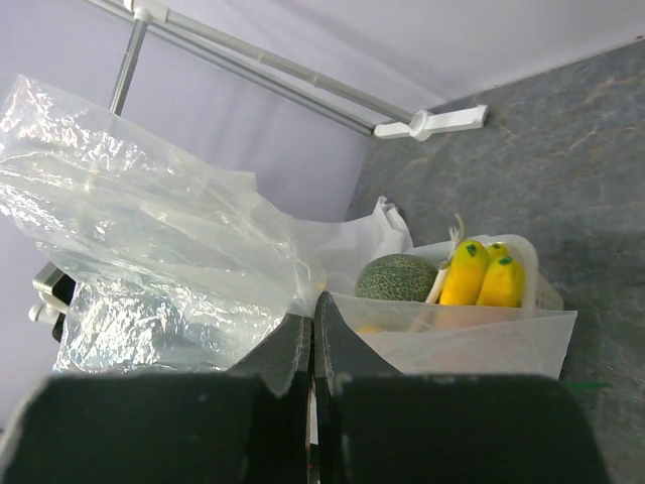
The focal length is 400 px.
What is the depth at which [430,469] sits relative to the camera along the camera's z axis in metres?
0.029

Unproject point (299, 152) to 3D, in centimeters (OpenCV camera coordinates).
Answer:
(-5.5, -23.7, 103.6)

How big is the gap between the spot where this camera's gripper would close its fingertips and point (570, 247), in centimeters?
41.9

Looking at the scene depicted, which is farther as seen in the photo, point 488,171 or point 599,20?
point 488,171

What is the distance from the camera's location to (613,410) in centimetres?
36.5

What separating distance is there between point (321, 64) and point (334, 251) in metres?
0.404

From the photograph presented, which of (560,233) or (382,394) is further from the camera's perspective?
(560,233)

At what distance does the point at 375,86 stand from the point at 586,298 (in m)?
0.616

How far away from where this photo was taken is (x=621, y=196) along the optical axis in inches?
16.44

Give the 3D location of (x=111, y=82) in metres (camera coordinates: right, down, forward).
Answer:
(-0.460, -0.353, 0.857)

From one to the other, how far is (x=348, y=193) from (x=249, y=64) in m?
0.405

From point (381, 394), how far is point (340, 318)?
3.10 inches

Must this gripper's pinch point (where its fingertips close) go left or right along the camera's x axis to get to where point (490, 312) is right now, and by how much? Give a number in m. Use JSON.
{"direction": "right", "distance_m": 0.161}

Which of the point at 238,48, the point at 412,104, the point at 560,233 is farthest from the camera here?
the point at 412,104

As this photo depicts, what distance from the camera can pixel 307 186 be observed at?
1044mm

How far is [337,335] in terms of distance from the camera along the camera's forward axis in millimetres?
97

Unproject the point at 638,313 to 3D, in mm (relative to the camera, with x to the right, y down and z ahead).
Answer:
(303, 67, 371)

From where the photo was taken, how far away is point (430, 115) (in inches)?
30.61

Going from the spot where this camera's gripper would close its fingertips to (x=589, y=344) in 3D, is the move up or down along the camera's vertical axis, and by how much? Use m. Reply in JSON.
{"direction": "down", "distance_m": 0.083}

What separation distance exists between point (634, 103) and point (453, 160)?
28.8 cm

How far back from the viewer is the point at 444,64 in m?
0.673

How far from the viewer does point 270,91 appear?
1.001 meters

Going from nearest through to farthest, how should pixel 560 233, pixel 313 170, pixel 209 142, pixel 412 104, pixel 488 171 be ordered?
pixel 560 233 < pixel 488 171 < pixel 412 104 < pixel 209 142 < pixel 313 170

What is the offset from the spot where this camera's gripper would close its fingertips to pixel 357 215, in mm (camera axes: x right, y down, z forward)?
(92, -89, 826)

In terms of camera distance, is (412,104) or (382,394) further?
(412,104)

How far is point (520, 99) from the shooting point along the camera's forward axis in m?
0.596

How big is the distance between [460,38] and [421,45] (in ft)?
0.240
